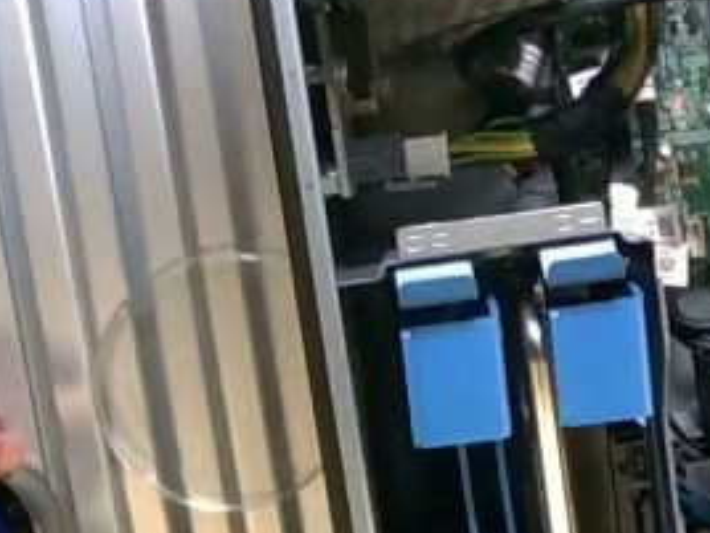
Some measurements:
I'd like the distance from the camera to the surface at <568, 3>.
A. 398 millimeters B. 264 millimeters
B
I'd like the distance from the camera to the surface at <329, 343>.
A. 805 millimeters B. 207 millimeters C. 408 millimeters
B
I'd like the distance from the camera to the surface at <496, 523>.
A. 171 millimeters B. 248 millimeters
B
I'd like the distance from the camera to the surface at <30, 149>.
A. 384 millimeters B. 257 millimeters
A
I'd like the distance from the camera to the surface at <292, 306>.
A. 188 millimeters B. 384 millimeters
B
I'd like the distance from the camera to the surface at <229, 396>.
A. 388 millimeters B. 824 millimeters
A
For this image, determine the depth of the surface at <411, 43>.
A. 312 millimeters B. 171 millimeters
A
